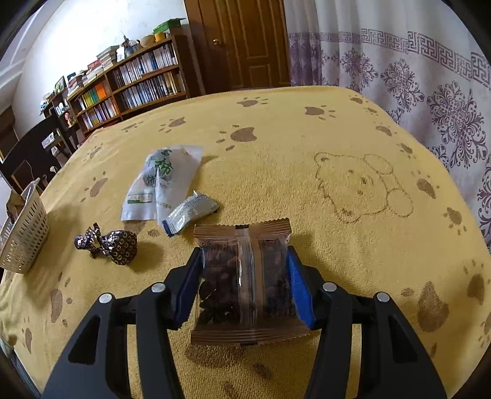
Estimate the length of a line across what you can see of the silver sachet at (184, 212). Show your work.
Physical span ~ 4.9 cm
Edges: (162, 225), (210, 198)
Span in pixels = sqrt((210 - 162)**2 + (225 - 198)**2) = 55 px
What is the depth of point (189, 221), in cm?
14.9
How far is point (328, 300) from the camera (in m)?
0.07
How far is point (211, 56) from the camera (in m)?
1.25
